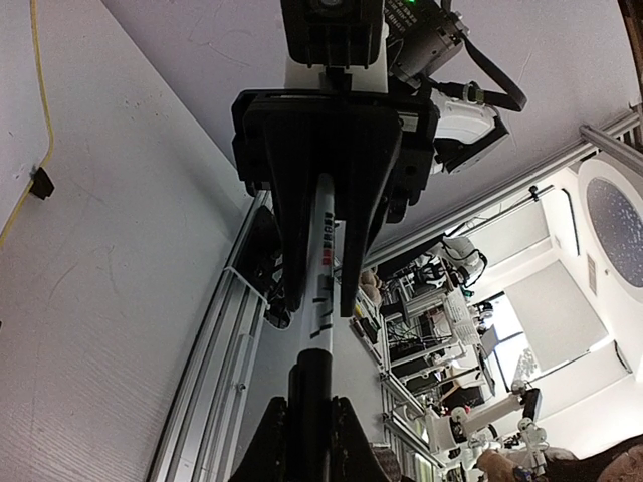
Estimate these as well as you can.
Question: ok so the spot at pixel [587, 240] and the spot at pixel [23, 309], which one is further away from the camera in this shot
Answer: spot at pixel [587, 240]

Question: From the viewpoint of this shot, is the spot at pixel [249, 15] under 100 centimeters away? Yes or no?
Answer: yes

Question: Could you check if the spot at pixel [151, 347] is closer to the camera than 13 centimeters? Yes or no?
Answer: no

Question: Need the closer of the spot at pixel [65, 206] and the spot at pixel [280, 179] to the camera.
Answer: spot at pixel [280, 179]

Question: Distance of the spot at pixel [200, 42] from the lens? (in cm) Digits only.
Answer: 57.6

